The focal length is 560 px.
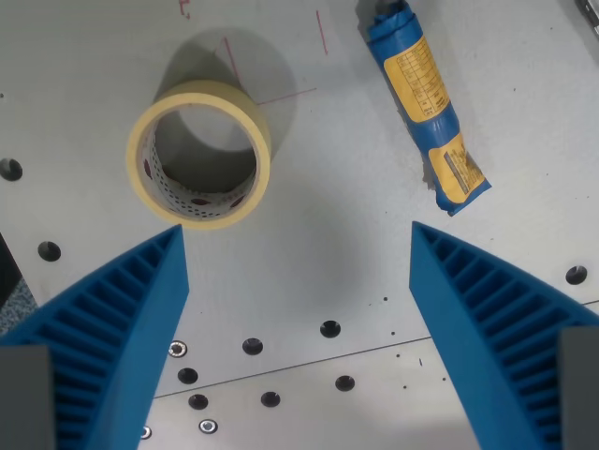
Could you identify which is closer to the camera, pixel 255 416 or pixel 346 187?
pixel 346 187

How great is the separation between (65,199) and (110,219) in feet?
0.12

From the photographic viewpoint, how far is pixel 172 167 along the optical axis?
1.406 ft

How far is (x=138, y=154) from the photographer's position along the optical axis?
379 mm

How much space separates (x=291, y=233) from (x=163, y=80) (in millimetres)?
151

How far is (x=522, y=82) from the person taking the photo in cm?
40.7

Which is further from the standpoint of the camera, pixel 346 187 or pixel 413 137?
pixel 346 187

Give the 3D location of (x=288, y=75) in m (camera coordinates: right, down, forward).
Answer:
(-0.010, -0.111, 0.403)

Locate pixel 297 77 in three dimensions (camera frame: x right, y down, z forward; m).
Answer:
(-0.004, -0.110, 0.404)

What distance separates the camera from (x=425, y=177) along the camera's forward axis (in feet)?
1.44

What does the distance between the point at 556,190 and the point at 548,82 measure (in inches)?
3.37

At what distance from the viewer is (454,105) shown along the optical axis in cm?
41.4

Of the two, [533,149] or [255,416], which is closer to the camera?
[533,149]

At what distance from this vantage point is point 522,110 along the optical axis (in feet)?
1.36

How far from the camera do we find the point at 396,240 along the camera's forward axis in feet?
1.51

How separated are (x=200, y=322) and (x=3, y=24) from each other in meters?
0.27

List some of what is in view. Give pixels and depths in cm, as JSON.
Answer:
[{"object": "grey table", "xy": [328, 216], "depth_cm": 45.0}, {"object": "blue bag", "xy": [425, 103], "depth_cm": 37.8}]

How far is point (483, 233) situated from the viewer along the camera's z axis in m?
0.46
